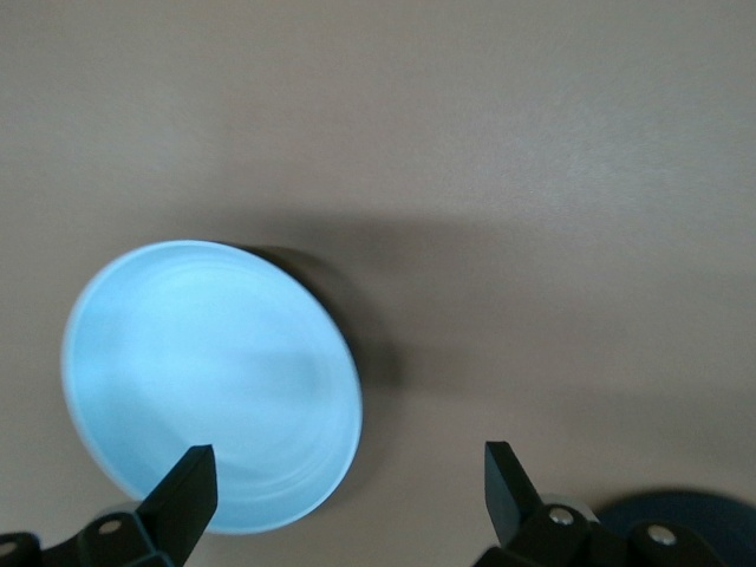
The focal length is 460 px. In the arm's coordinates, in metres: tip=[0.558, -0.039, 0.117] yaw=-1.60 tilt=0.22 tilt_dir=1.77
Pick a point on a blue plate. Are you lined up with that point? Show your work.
Blue plate: at (197, 345)
Going straight down, the gripper lands at: (404, 348)
Error right in the image ~ -0.141 m
Error up in the image ~ -0.004 m
Image right, in the arm's axes = (cos(yaw), sin(yaw)) = (cos(-1.60), sin(-1.60)) = (-0.029, -1.000)
Image up, in the arm's axes = (-sin(yaw), cos(yaw)) = (1.000, -0.029)
Move = error right * image right + error up * image up = -0.141 * (-0.029, -1.000) + (-0.004) * (1.000, -0.029) = (0.000, 0.141) m
Goal = tip + move = (0.558, -0.039) + (0.000, 0.141) = (0.558, 0.102) m
Length of the move = sqrt(0.000**2 + 0.141**2) = 0.141 m
Lined up (within 0.02 m)? 0.141 >= 0.02, so no
